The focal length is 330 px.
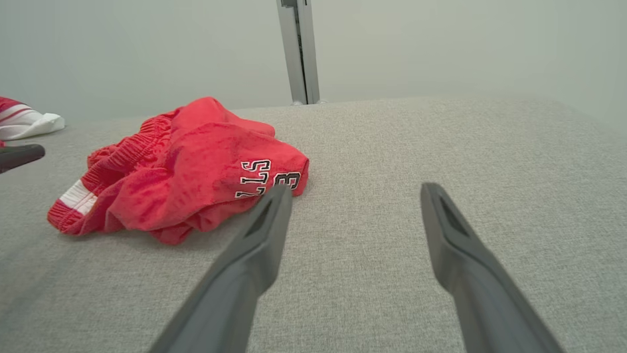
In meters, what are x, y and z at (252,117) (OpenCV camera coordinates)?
(-0.087, -0.085, 0.481)

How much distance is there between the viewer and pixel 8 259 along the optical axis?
0.925ft

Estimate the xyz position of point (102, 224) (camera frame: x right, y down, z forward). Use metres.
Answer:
(-0.175, 0.040, 0.287)

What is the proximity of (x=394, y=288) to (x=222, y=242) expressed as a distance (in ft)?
0.45

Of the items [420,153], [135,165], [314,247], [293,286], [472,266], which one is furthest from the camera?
[420,153]

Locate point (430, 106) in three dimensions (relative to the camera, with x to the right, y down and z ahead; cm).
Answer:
(17.1, -10.2, 46.3)

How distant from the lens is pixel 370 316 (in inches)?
8.26

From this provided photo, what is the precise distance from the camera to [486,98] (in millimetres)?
482

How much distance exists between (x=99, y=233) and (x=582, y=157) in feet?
1.54

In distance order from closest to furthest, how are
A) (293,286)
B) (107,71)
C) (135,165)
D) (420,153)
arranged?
(293,286) → (135,165) → (420,153) → (107,71)

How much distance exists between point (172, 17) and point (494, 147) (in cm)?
76.0

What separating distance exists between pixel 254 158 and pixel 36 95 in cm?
94.7

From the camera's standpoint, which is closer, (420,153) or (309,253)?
(309,253)

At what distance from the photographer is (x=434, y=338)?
0.640 feet

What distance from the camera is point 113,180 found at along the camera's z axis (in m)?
0.30

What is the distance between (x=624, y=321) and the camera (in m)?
0.18

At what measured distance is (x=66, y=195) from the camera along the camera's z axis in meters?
0.29

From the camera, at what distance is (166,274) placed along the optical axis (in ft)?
0.82

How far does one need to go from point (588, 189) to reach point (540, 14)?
25.27 inches

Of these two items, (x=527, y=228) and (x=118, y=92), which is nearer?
(x=527, y=228)

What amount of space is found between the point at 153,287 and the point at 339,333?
0.447 feet

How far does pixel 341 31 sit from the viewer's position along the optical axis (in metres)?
0.77

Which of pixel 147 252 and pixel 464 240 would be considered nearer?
pixel 464 240
